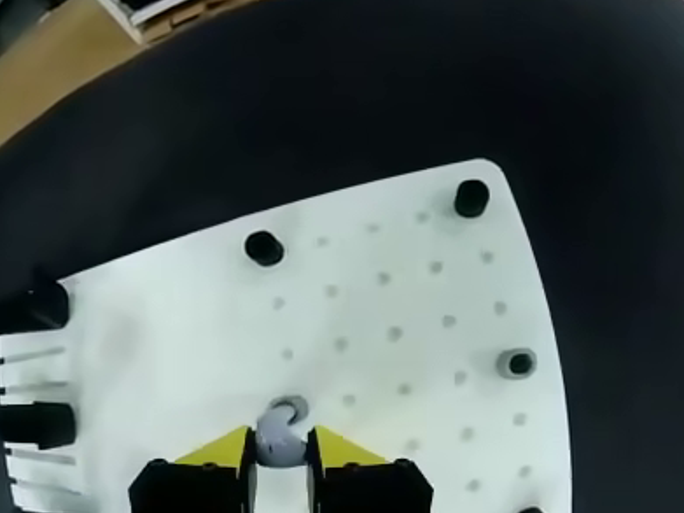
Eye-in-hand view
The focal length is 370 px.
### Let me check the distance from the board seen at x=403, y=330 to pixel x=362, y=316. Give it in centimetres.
The vector from the board seen at x=403, y=330 to pixel x=362, y=316 has a length of 1.5 cm.

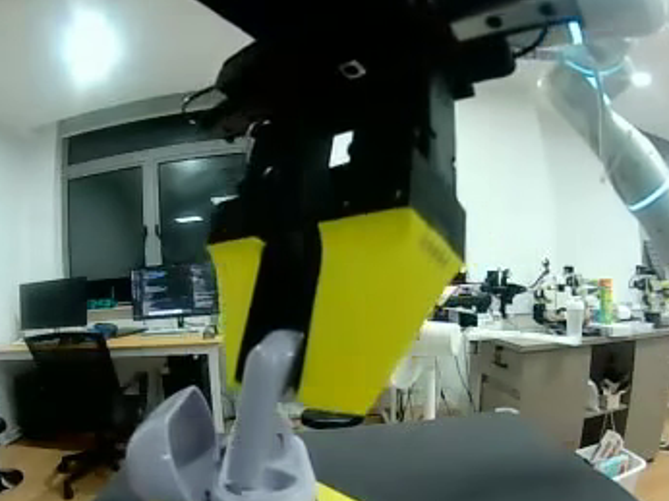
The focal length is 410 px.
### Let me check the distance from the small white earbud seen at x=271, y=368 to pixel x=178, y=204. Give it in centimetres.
The vector from the small white earbud seen at x=271, y=368 to pixel x=178, y=204 has a length of 312.3 cm.

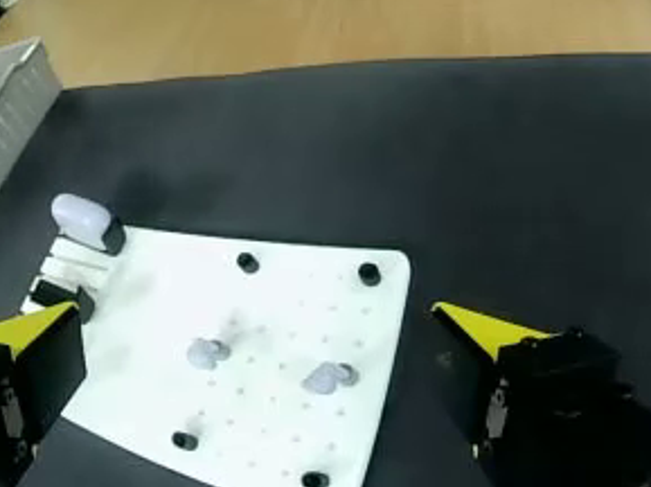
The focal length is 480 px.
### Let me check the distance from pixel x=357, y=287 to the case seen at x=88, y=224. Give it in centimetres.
The vector from pixel x=357, y=287 to the case seen at x=88, y=224 has a length of 19.8 cm.

